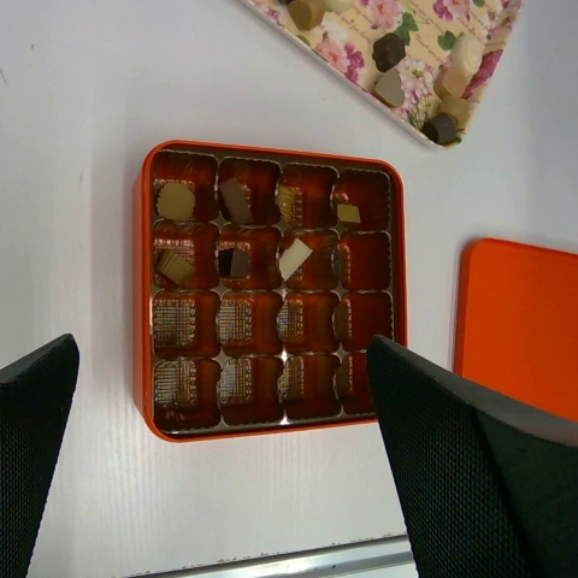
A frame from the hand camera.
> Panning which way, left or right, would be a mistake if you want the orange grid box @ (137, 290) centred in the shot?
right
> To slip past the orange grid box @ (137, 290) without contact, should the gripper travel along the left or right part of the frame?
right
